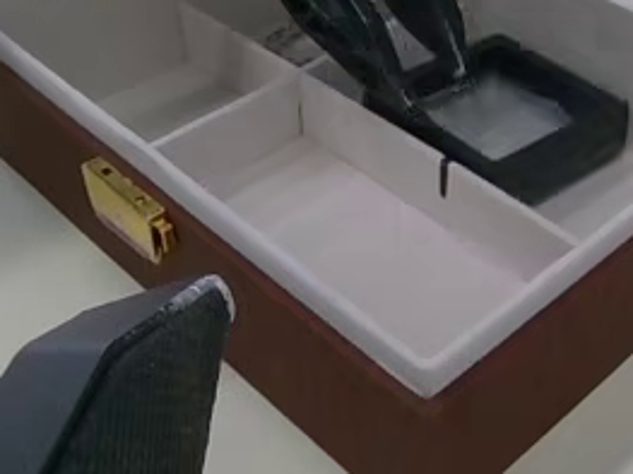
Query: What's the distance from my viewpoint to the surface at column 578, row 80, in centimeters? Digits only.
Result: 33.7
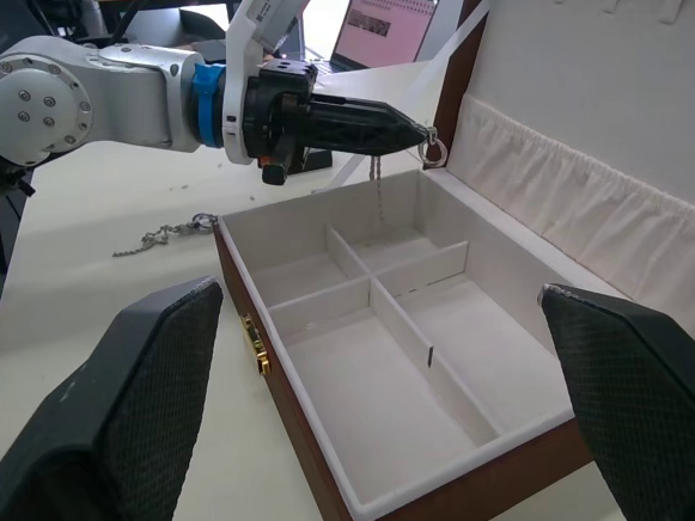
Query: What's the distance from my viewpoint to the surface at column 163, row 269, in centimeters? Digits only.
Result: 36.3
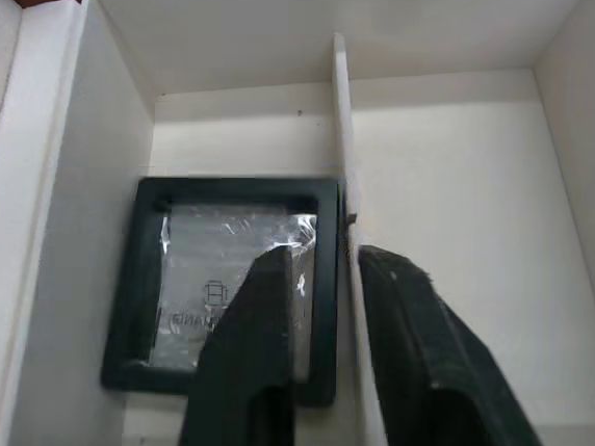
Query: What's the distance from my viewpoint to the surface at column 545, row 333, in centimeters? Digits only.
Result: 12.7
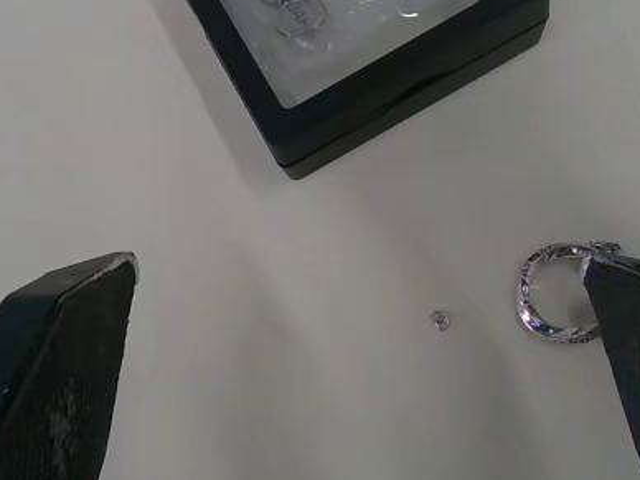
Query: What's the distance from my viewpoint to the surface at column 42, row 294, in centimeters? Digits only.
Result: 7.4
